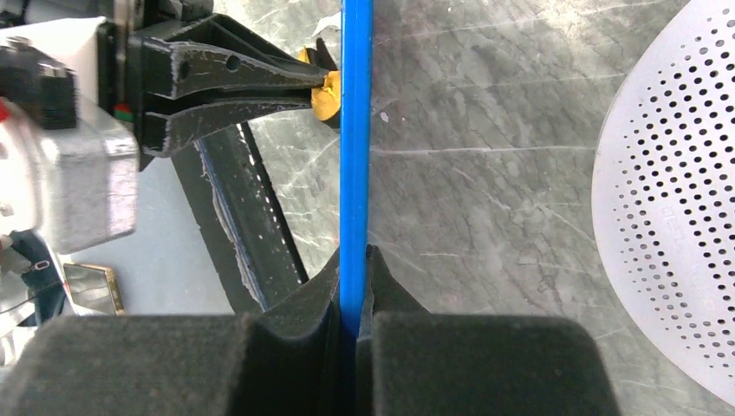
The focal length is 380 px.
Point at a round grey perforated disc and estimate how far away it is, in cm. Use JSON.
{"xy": [665, 162], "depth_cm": 14.6}
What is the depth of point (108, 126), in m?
0.113
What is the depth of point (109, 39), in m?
0.143
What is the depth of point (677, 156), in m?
0.144
